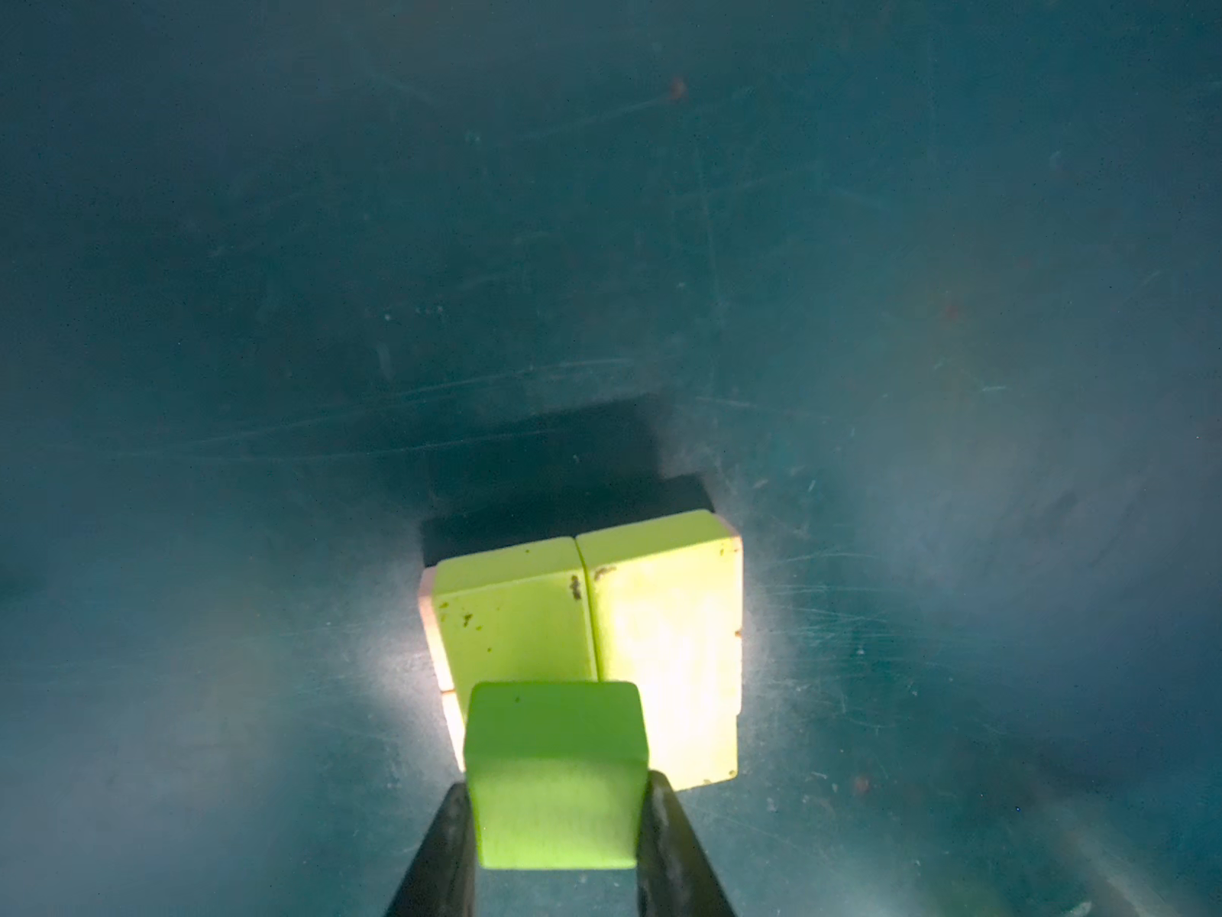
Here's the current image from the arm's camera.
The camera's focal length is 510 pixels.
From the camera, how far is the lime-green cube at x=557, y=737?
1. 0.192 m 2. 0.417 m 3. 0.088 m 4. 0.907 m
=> 3
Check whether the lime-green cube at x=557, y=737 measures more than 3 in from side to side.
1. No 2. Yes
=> 1
